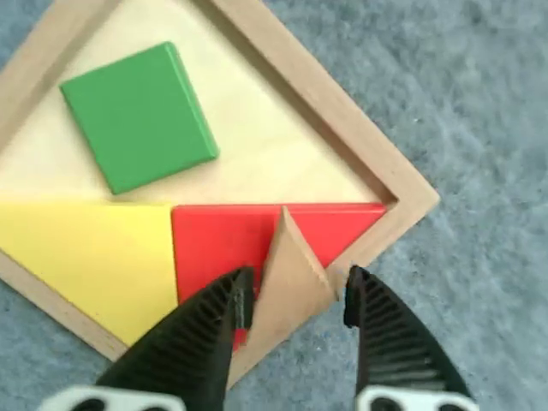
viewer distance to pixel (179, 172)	124 millimeters
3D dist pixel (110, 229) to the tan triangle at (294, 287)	61 millimeters
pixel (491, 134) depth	127 millimeters
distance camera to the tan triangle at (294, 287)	122 millimeters
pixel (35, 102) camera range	117 millimeters
